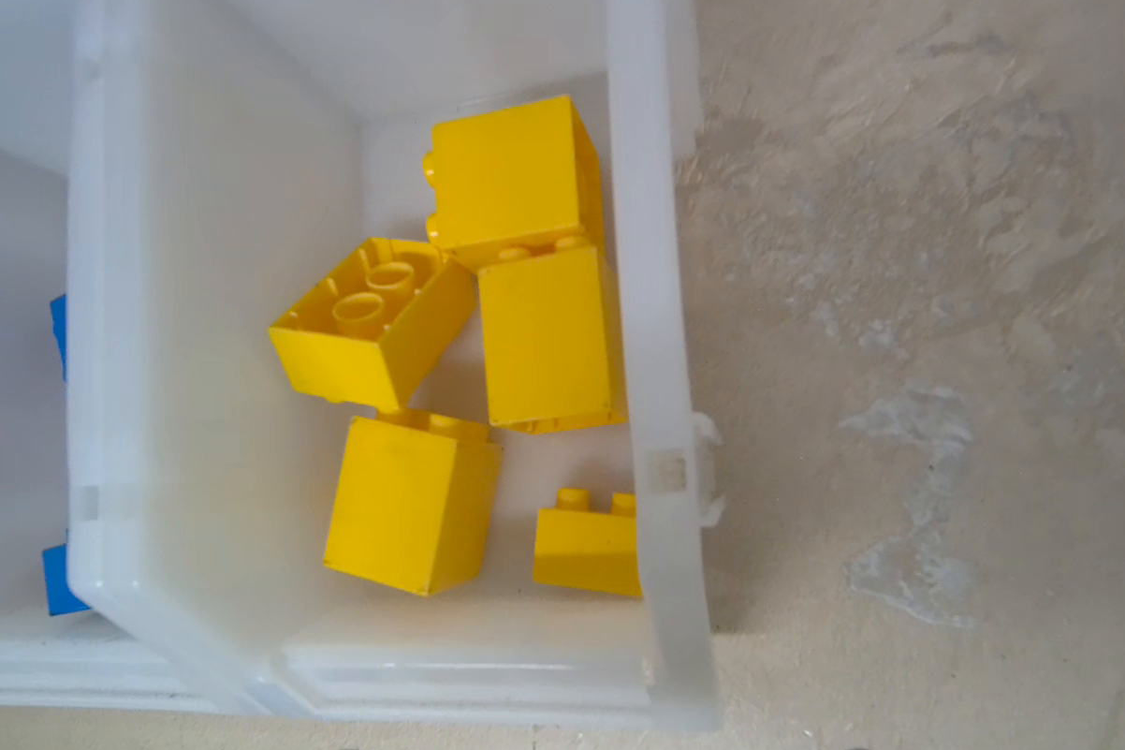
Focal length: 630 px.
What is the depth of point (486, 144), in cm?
16.3
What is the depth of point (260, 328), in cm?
16.0
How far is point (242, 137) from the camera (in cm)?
15.9
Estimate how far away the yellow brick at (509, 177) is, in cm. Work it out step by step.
True size ≈ 3.4 cm
Edge pixels: (497, 111), (523, 249)
Size in the image = √((523 - 497)² + (249 - 111)²) = 140 px
Depth = focal length · true size / size in the image = 630 · 3.4 / 140 = 15.3 cm
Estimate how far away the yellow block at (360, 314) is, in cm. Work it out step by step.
True size ≈ 3.8 cm
Edge pixels: (319, 285), (432, 366)
Size in the image = √((432 - 319)² + (366 - 285)²) = 139 px
Depth = focal length · true size / size in the image = 630 · 3.8 / 139 = 17.2 cm
